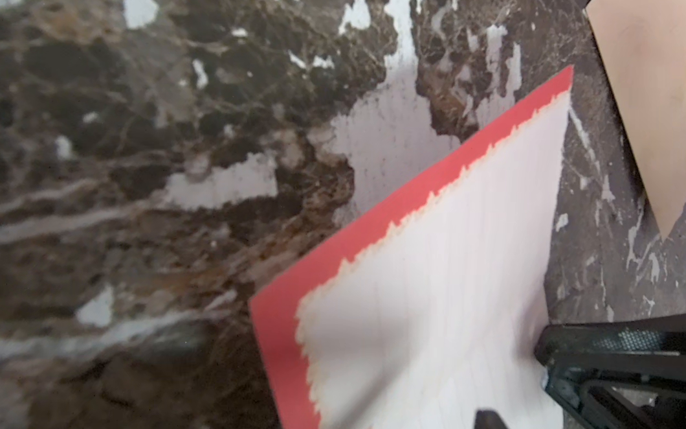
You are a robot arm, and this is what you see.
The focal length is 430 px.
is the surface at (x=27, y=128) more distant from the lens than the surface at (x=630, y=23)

no

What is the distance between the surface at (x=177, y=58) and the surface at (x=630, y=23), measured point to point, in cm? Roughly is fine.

approx. 22 centimeters

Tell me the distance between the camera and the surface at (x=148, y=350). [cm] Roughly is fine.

approx. 9 centimeters

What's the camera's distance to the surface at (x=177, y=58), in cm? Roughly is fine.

approx. 9 centimeters

